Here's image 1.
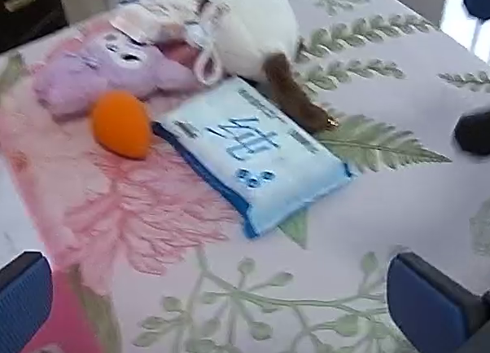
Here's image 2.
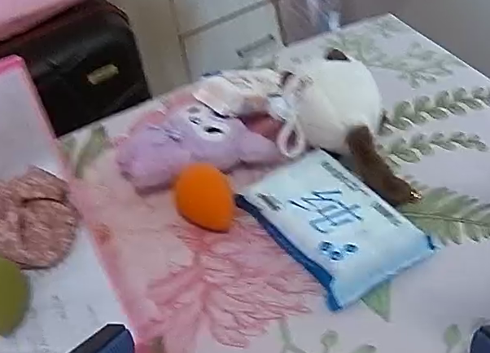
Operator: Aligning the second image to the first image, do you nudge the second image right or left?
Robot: left
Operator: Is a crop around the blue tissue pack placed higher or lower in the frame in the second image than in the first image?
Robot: lower
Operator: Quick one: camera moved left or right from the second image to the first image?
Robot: right
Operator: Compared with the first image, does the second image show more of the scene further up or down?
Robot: up
